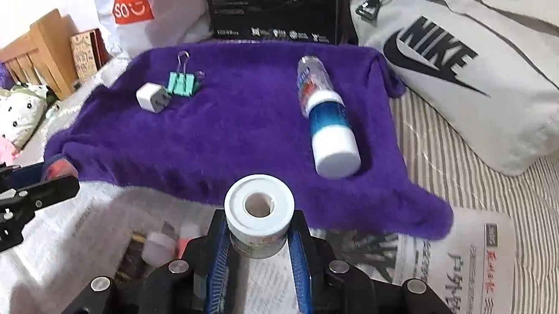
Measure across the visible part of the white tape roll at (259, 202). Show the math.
Actual size ≈ 2.6 cm
Edges: (226, 216), (291, 216)
Size in the image = 291 − 226 = 65 px
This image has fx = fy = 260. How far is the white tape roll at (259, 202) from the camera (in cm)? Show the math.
Depth = focal length × actual size ÷ size in the image = 260 × 2.6 ÷ 65 = 10.4 cm
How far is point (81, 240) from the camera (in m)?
0.191
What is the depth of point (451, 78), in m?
0.199
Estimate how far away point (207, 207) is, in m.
0.206
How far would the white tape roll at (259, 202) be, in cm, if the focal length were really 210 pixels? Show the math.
Depth = focal length × actual size ÷ size in the image = 210 × 2.6 ÷ 65 = 8.4 cm
